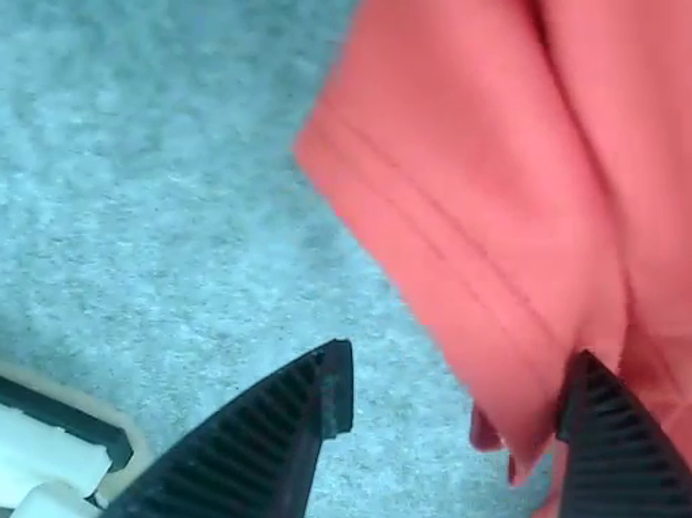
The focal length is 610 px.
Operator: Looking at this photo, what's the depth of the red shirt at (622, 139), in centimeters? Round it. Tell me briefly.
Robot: In camera coordinates, the red shirt at (622, 139) has a depth of 12 cm.
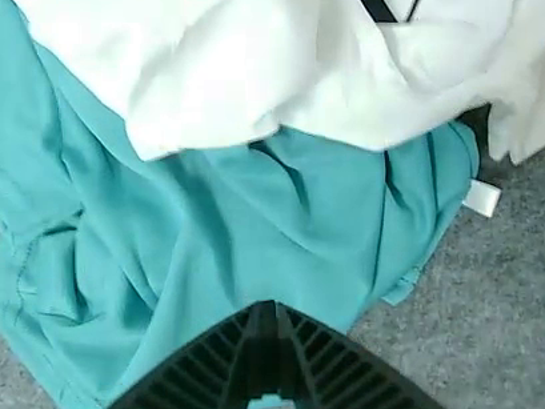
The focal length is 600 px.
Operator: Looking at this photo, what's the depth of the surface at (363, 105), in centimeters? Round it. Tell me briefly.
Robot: In camera coordinates, the surface at (363, 105) has a depth of 22 cm.
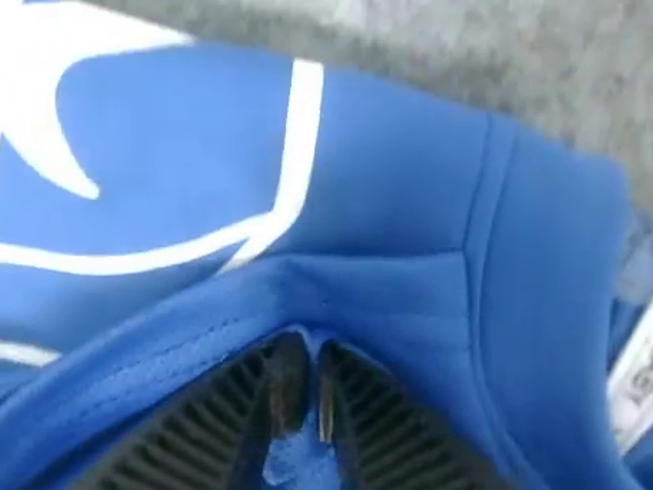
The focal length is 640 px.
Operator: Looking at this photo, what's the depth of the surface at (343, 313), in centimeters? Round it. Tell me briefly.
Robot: In camera coordinates, the surface at (343, 313) has a depth of 12 cm.
